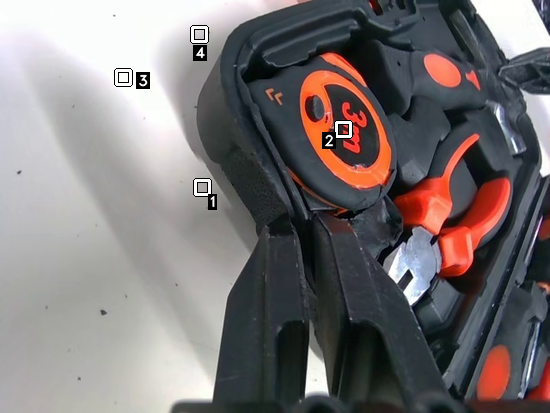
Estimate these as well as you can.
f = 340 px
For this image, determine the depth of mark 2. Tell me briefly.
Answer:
The picture puts mark 2 at a depth of 11.5 centimetres.
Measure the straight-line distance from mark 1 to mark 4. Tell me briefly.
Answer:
Mark 1 and mark 4 are 6.0 centimetres apart.
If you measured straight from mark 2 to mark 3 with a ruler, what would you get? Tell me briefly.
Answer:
The distance separating mark 2 and mark 3 is roughly 7.3 centimetres.
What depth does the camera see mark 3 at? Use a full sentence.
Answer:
In this image, the depth of mark 3 is roughly 10.7 centimetres.
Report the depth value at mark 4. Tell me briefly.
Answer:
The camera is separated from mark 4 by 12.7 centimetres.
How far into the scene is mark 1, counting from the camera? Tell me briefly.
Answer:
Looking through the camera, mark 1 is about 11.3 centimetres away.
